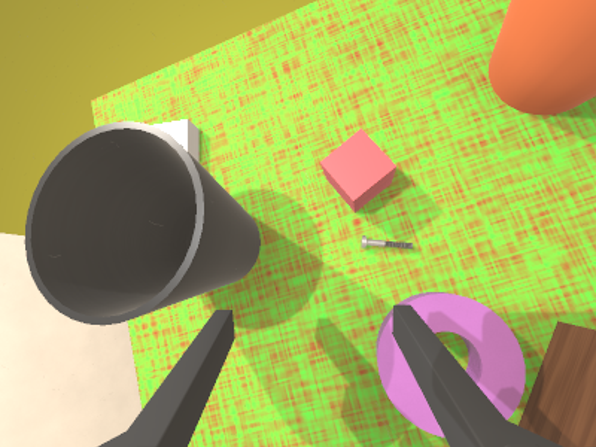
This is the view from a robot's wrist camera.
Of the bolt located at 385,243 and the point at 91,81, the one farther from the camera is the point at 91,81.
The block located at 358,170 is at a depth of 16 cm.
Between the point at 24,337 and the point at 546,116, the one that lies farther from the camera is the point at 24,337.
Of the point at 115,212 and the point at 15,100, the shallower in depth is the point at 115,212.
The z-distance from the camera to the cup located at 133,227 is 17 cm.
The bolt located at 385,243 and the point at 115,212 sit about 15 cm from each other.
